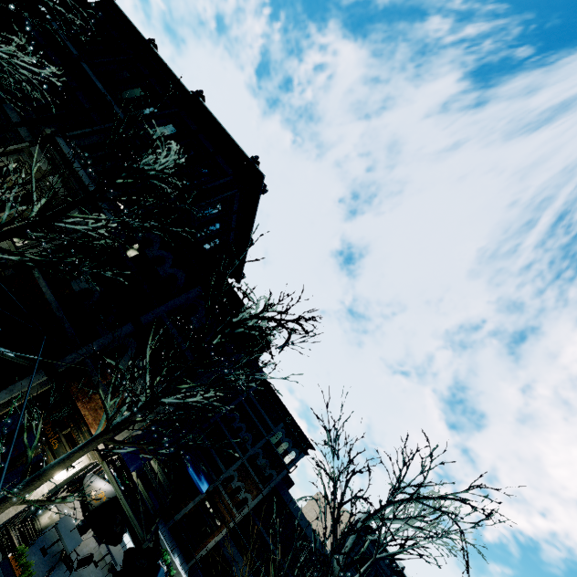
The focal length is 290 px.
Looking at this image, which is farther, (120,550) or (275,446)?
(275,446)

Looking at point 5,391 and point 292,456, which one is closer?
point 5,391

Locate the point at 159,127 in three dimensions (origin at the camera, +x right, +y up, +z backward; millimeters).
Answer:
(-6507, 8061, -14585)

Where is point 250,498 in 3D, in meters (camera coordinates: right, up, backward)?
(-3.07, -16.63, -23.21)

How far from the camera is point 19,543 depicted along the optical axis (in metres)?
8.11

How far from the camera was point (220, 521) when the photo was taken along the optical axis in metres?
22.3

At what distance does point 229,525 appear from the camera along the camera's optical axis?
72.1 ft

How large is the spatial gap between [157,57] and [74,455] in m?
19.3

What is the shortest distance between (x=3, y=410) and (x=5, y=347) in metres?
2.06

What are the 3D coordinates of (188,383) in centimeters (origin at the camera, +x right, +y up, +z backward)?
(-325, -308, -943)

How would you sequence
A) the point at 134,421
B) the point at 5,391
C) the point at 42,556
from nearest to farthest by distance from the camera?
1. the point at 134,421
2. the point at 5,391
3. the point at 42,556

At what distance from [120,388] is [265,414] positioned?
2005 cm

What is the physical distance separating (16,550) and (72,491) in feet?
23.8

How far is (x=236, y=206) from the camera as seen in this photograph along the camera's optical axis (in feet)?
51.9

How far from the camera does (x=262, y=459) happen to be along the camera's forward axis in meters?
24.5

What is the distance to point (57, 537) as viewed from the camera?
36.1 feet

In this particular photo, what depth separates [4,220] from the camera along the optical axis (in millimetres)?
7822

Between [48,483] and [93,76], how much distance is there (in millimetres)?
17932

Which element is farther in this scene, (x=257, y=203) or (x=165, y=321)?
(x=257, y=203)

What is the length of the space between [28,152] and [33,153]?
0.14 metres

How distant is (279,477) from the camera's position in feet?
79.2

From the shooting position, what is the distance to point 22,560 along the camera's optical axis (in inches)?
295

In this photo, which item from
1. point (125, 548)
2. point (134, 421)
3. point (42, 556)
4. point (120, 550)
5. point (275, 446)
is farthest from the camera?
point (275, 446)
